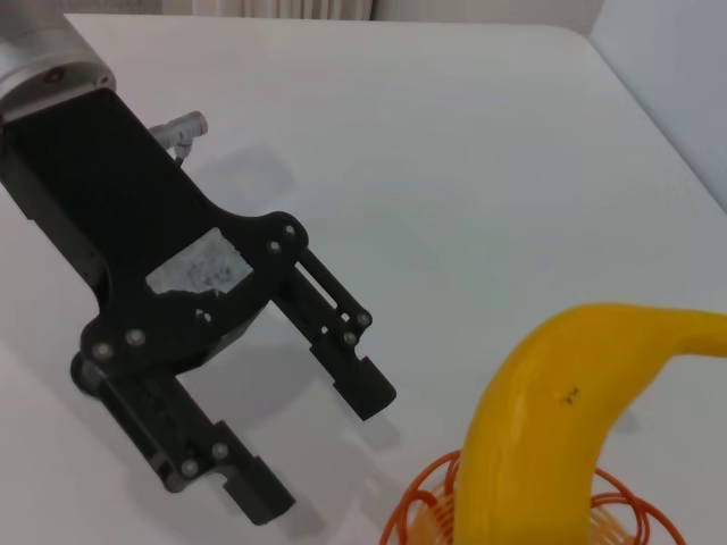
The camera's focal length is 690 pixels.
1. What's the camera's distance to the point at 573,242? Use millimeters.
Somewhere near 425 mm.
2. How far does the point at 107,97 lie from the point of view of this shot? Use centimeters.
I'd estimate 24.2 cm.
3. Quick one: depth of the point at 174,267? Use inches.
Close to 8.7 in.
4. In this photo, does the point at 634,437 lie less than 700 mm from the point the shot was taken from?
yes
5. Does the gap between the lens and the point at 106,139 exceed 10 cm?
yes
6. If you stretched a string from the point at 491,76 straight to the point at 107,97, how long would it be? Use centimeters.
Approximately 36.4 cm.
